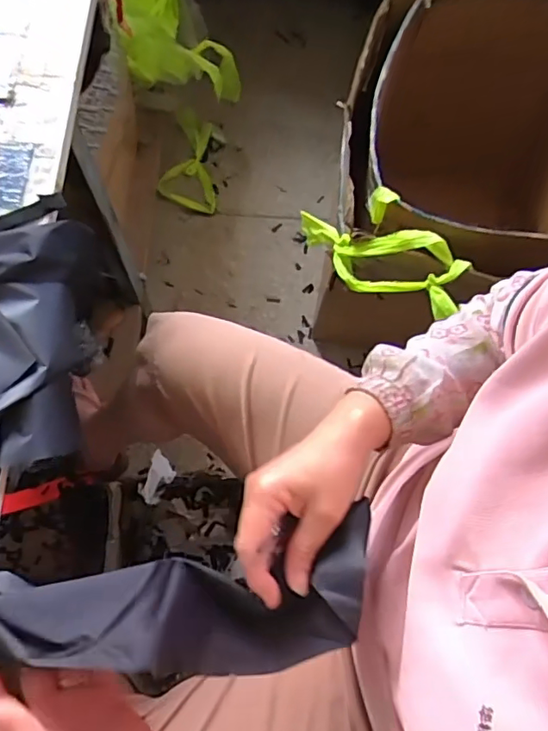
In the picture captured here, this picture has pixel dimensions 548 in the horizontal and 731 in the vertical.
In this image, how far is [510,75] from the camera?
1.239 meters

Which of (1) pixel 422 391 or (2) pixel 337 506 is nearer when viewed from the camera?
(2) pixel 337 506

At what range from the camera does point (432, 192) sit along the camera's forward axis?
143.4 centimetres

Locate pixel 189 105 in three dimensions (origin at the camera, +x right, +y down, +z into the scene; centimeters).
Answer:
(-21.3, -65.9, 138.3)

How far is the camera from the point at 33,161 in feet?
1.881

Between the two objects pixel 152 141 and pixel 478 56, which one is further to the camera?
pixel 152 141

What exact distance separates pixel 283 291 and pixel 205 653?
1.047 m

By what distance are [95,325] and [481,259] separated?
0.732 m

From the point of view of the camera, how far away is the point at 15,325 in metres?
0.503

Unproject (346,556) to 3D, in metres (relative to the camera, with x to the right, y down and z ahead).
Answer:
(0.052, 0.137, 0.391)

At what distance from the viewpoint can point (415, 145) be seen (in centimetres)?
129.0

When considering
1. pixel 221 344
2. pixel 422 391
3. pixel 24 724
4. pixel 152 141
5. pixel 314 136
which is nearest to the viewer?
pixel 24 724

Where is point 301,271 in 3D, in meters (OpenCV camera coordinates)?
(0.068, -0.236, 1.374)

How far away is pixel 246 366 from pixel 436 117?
0.946 meters

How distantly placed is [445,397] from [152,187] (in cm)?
114.8

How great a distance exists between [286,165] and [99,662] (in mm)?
1386

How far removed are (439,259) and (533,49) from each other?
0.718 m

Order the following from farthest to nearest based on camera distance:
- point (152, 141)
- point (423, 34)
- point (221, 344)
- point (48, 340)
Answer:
point (152, 141), point (423, 34), point (221, 344), point (48, 340)

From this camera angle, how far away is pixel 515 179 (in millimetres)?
1491

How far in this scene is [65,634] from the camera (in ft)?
1.252

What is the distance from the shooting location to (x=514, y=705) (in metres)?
0.271

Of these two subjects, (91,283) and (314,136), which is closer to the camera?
(91,283)

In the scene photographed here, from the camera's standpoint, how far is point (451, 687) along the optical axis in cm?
30.5
